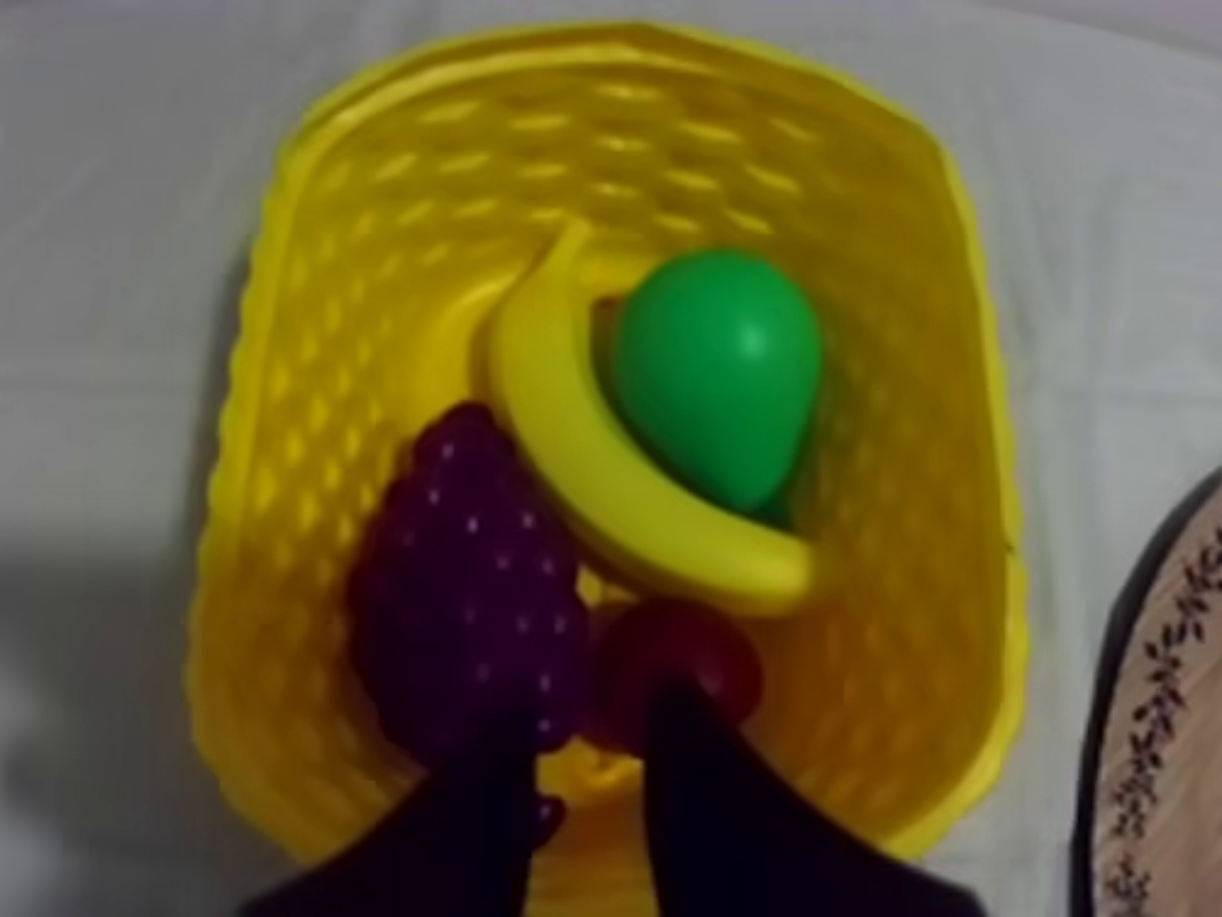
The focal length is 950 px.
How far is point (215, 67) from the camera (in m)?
0.393
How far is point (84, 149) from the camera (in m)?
0.380
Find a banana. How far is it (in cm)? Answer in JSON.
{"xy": [593, 464], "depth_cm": 29.2}
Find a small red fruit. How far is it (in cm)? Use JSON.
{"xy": [691, 652], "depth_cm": 27.0}
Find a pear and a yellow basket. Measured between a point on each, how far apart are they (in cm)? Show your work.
Pear: pixel (715, 379), depth ≈ 28.6 cm
Yellow basket: pixel (389, 242), depth ≈ 30.1 cm
Gap in the image plane ≈ 11.4 cm
Depth gap = 30.1 − 28.6 = 1.5 cm
Distance = √(gap in the image plane² + depth gap²) = √(11.4² + 1.5²) = 11.5 cm
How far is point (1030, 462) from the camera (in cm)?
33.8
